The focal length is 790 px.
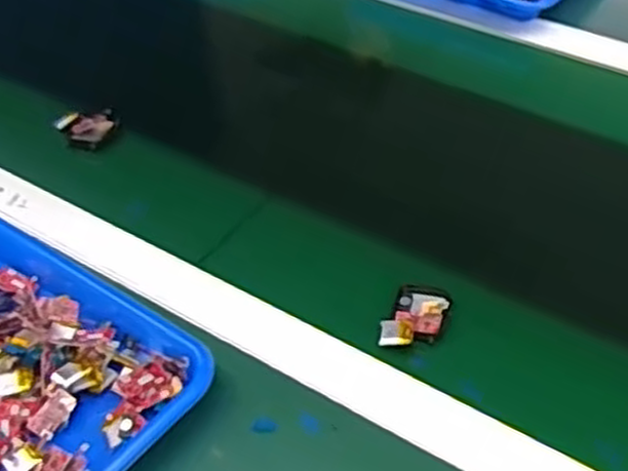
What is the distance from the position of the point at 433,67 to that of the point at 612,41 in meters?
0.554

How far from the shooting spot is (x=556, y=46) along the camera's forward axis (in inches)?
30.15

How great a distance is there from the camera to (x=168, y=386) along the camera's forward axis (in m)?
0.489

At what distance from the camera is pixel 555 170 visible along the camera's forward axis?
1255mm

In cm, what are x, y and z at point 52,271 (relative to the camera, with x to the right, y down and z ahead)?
(-18.7, 2.9, 58.6)

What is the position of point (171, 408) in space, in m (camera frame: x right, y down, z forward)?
(-0.083, 0.104, 0.467)

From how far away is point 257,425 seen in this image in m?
0.480

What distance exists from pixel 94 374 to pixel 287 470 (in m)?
0.138

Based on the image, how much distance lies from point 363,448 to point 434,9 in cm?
49.7

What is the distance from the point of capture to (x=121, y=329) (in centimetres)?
53.2

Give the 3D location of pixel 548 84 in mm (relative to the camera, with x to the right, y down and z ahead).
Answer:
(352, -219, 1189)

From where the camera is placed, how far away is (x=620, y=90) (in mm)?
1139

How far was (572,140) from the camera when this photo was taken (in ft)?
4.042

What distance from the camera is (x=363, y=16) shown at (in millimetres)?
1277

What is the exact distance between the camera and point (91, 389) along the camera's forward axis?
1.642ft

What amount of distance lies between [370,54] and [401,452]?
3.168 feet
